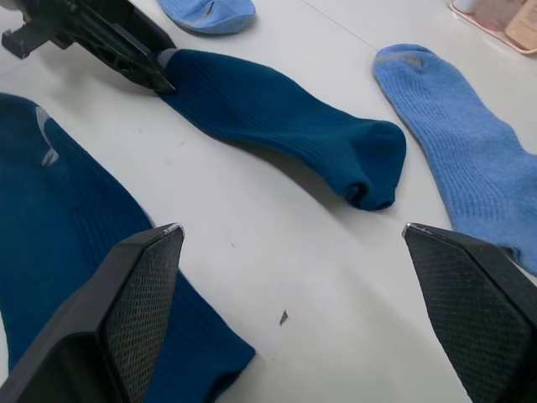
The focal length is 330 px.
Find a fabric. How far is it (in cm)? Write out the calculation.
Location: (237, 100)
Opposite edges: (166, 70), (399, 176)
Size in the image = sqrt((399 - 166)^2 + (176 - 70)^2) = 256 px
Real size: about 17.4 cm
Distance = focal length * real size / size in the image = 330 * 17.4 / 256 = 22.4 cm
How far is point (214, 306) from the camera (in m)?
0.15
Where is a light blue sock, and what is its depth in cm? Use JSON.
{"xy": [485, 174], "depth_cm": 21.4}
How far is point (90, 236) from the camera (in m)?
0.16
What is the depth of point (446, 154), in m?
0.22
